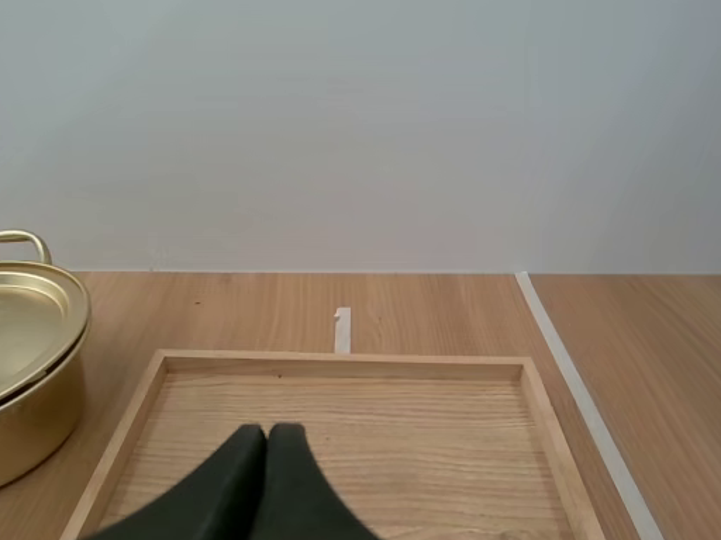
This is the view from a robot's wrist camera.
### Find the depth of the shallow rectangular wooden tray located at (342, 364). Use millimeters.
372 mm

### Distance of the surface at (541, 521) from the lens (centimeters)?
28.1 cm

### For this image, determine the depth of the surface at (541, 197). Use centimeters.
48.2 cm

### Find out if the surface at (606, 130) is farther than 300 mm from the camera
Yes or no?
yes

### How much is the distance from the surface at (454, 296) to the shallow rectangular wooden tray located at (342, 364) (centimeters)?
15.3 cm

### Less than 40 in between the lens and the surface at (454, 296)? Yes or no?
yes

